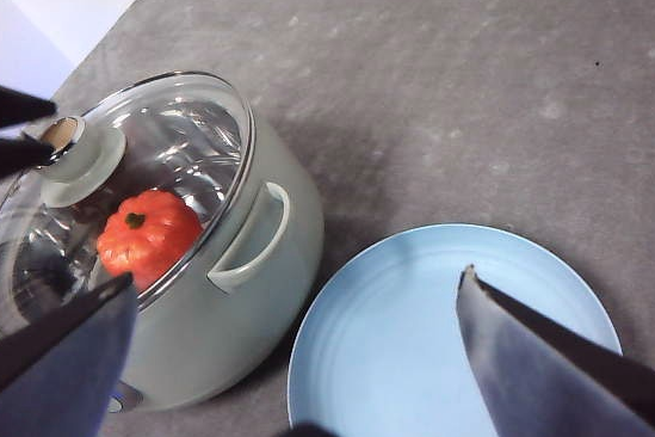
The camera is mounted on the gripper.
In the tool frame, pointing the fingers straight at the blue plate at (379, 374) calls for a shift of 0.055 metres to the right and 0.179 metres down.
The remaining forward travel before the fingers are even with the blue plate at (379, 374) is 0.175 metres.
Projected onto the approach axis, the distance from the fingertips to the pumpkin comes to 0.243 metres.
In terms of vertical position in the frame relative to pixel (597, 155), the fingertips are further down.
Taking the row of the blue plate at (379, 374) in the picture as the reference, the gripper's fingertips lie above it.
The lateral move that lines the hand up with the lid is 0.109 metres to the left.
